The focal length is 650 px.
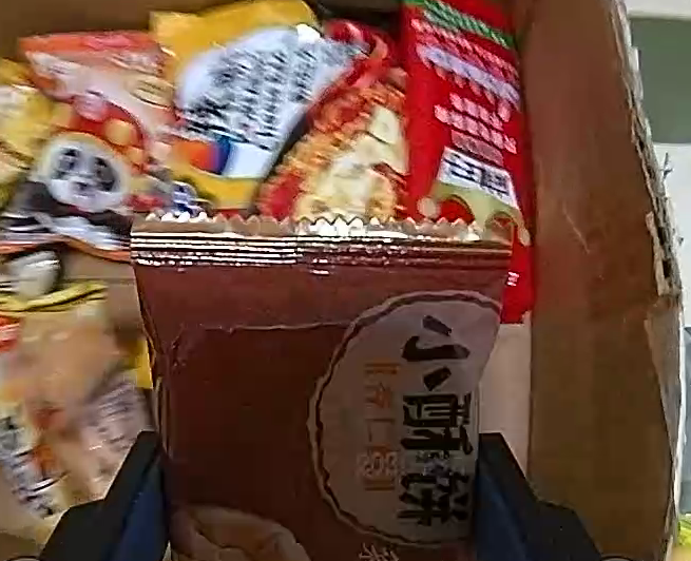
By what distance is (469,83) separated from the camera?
0.806 ft

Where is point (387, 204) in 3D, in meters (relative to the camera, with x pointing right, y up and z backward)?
(0.015, 0.027, -0.231)

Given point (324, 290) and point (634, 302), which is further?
point (634, 302)

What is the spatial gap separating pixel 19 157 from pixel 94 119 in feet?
0.125

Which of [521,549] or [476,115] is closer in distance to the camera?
[521,549]

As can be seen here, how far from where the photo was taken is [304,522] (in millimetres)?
112

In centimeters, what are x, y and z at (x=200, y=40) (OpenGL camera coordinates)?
(-6.4, 10.7, -27.3)

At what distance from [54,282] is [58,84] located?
9.0 centimetres

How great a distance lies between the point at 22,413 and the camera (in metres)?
0.212

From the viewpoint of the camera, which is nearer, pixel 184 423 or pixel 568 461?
pixel 184 423

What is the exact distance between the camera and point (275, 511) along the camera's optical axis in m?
0.111

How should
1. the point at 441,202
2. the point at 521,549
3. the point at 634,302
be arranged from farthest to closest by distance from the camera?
1. the point at 441,202
2. the point at 634,302
3. the point at 521,549

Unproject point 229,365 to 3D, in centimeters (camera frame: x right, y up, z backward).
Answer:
(-1.9, -1.4, -10.6)

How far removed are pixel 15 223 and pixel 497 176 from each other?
0.674ft

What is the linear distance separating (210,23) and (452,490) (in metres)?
0.236

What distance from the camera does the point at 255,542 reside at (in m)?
0.112

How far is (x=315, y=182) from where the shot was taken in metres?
0.236

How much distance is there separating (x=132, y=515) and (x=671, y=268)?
0.423ft

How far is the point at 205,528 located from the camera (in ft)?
0.365

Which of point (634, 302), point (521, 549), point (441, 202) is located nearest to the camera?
point (521, 549)

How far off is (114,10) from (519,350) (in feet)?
0.784

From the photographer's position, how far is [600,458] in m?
0.174

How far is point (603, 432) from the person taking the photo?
0.568 feet
